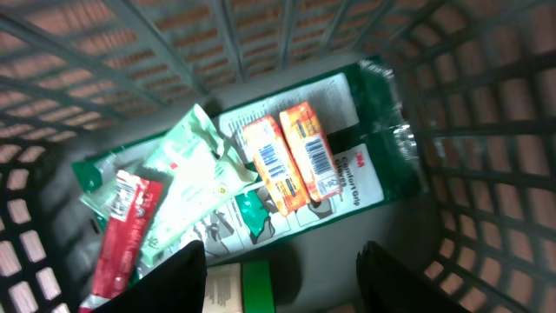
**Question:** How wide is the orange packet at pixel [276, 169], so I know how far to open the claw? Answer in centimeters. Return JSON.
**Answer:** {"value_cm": 2.7}

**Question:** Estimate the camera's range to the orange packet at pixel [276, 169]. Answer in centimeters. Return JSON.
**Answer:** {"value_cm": 21.1}

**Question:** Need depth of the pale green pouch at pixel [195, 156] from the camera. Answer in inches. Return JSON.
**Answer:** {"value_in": 9.3}

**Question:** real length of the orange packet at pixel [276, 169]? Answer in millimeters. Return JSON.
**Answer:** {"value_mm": 73}

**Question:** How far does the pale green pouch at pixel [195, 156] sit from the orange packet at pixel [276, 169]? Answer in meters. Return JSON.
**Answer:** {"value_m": 0.073}

